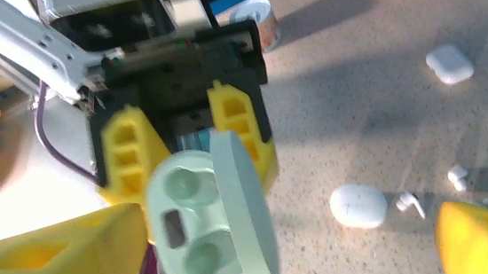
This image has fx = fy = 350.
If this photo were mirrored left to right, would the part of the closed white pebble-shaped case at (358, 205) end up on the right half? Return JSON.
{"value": "no"}

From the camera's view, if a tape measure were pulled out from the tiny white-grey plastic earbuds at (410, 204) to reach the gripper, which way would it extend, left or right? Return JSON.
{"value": "left"}

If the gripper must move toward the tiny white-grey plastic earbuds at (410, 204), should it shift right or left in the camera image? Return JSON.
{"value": "right"}

